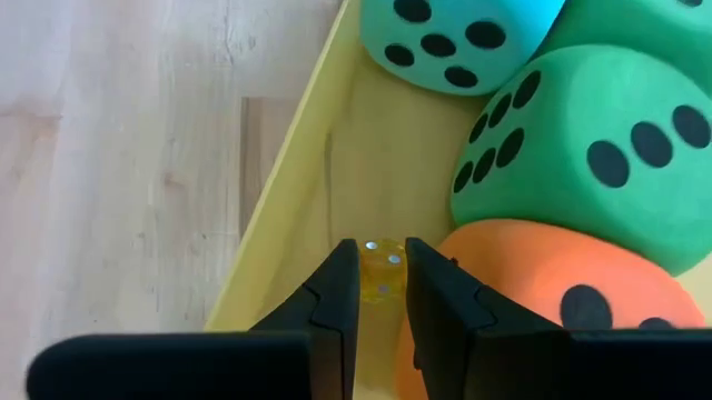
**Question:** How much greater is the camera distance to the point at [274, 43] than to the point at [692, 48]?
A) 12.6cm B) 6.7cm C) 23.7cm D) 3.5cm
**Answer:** B

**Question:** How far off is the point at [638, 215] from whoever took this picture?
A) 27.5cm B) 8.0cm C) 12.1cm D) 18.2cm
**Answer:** C

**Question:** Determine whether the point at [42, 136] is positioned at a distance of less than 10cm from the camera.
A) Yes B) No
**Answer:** B

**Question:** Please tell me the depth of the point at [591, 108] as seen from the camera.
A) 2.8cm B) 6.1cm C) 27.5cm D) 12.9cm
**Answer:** D

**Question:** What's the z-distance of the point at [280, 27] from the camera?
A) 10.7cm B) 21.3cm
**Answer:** B

